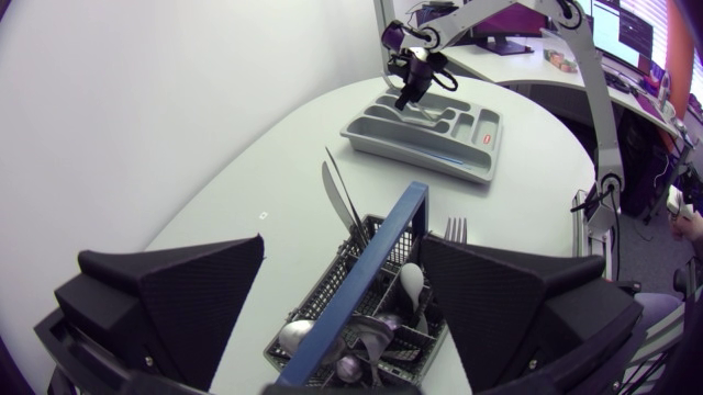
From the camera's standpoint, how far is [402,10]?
1.271m

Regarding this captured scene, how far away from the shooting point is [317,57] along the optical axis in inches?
35.74

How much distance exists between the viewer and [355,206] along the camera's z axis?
0.487 meters

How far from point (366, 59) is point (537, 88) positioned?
4.913 ft

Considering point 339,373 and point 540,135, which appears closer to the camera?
point 339,373

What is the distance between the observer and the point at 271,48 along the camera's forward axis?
0.725m

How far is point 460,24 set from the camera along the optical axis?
0.340 metres

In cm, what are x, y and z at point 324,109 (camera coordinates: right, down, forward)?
(-5.6, -23.5, 81.4)

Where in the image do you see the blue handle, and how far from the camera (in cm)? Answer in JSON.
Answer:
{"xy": [374, 263], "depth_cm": 16.1}

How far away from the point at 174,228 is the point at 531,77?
1409 millimetres

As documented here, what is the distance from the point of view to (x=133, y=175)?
1.540 feet

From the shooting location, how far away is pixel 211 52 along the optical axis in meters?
0.563

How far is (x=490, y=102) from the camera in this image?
0.668m

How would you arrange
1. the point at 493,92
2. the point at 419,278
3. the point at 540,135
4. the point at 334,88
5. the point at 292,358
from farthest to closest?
1. the point at 334,88
2. the point at 493,92
3. the point at 540,135
4. the point at 419,278
5. the point at 292,358

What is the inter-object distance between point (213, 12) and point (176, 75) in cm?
21.0

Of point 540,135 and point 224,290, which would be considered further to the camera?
point 540,135

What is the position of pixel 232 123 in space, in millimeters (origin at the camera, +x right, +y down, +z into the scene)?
(-333, -170, 697)

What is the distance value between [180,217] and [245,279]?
635 millimetres
